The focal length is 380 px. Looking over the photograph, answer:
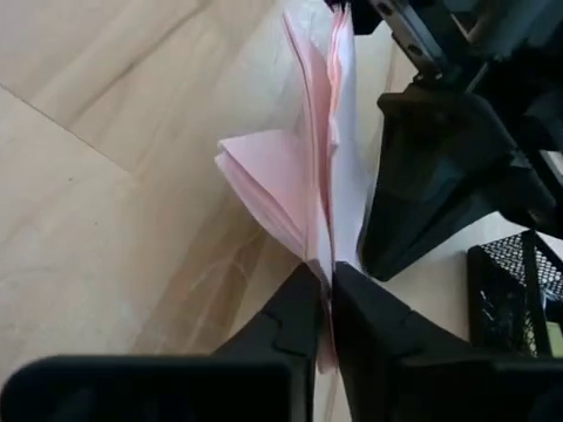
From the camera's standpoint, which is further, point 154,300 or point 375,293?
point 154,300

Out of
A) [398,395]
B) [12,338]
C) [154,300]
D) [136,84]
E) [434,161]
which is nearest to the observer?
[398,395]

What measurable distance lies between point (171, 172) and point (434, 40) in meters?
0.11

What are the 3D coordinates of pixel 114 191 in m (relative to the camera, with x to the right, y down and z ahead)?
(-0.046, -0.005, 0.104)

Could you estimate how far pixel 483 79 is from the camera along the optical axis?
0.471 feet

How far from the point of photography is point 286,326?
67 millimetres

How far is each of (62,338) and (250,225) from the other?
2.53 inches

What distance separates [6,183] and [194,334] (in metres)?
0.06

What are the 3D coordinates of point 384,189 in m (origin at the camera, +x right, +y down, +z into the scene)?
(0.044, -0.009, 0.161)

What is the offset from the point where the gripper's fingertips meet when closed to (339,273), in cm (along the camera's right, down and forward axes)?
(0.3, -0.3, -1.5)

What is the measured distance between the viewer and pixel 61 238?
0.09 meters

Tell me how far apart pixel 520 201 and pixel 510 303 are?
0.226ft

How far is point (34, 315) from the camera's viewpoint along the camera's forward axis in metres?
0.08

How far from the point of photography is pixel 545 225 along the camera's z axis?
0.633 ft

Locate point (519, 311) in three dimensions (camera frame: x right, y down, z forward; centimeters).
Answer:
(12.9, 5.4, 20.2)

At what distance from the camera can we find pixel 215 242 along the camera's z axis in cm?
12.0

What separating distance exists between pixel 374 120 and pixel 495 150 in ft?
0.25

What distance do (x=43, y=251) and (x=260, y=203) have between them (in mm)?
60

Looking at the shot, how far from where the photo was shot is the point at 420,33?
0.472 ft

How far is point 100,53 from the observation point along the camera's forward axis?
117 mm

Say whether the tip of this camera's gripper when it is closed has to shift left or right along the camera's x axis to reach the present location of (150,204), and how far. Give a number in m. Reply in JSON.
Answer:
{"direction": "left", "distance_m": 0.050}

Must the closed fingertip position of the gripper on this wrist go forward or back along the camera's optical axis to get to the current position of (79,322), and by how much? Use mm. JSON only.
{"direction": "back", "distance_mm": 21}

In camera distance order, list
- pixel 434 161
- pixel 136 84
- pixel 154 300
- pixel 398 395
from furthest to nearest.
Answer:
1. pixel 434 161
2. pixel 136 84
3. pixel 154 300
4. pixel 398 395

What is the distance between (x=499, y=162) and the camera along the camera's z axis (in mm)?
154

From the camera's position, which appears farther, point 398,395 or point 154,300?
point 154,300

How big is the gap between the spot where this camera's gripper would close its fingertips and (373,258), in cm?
5.6

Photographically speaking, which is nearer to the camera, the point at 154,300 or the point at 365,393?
the point at 365,393
